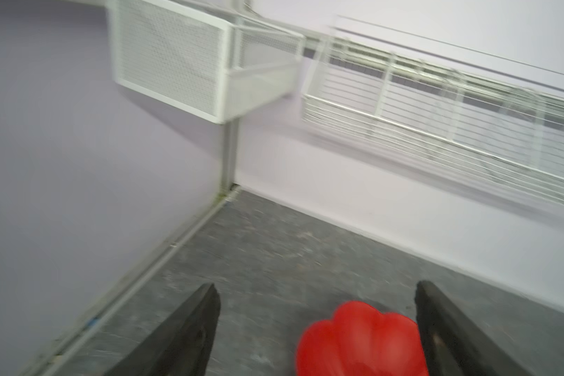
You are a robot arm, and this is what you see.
How far must I push the gripper forward so the fingertips line up with the red flower-shaped fruit bowl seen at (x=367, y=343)?

5.6 in

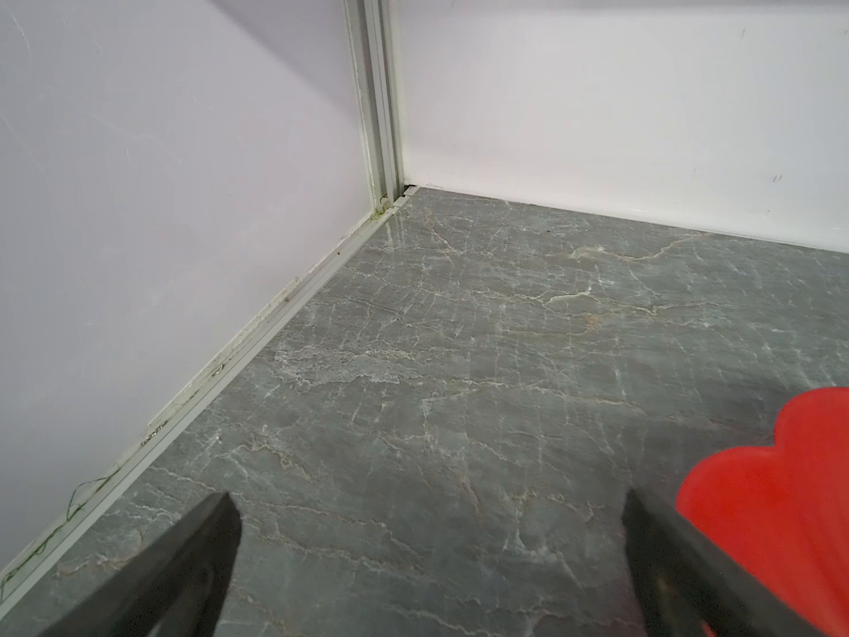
How far must I push the gripper forward so the fingertips line up with the red flower-shaped fruit bowl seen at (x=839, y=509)?

1.8 in

